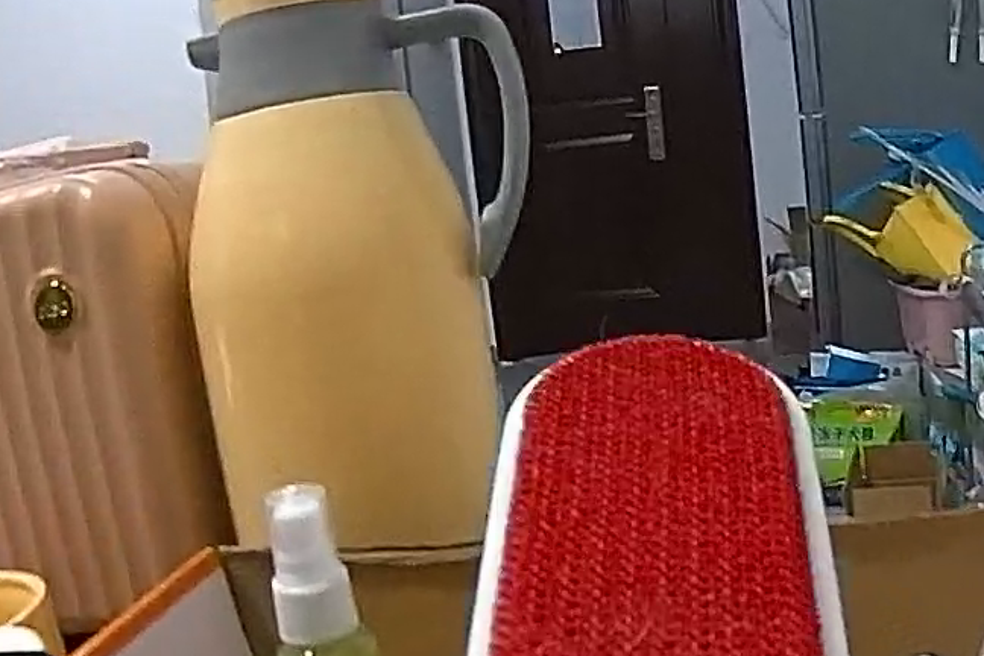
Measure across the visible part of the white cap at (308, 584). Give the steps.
Real span ~ 4.5 cm
Endpoints: (286, 486), (323, 644)
Apparent span = sqrt((323 - 286)**2 + (644 - 486)**2) = 162 px
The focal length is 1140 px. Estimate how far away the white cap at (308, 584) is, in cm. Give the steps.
Distance from the camera = focal length * real span / apparent span = 1140 * 4.5 / 162 = 31.7 cm
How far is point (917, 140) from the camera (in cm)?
256.4
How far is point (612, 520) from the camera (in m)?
0.16
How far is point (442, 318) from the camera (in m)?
0.50
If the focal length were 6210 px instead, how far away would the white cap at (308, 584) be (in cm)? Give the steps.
Distance from the camera = focal length * real span / apparent span = 6210 * 4.5 / 162 = 172.5 cm
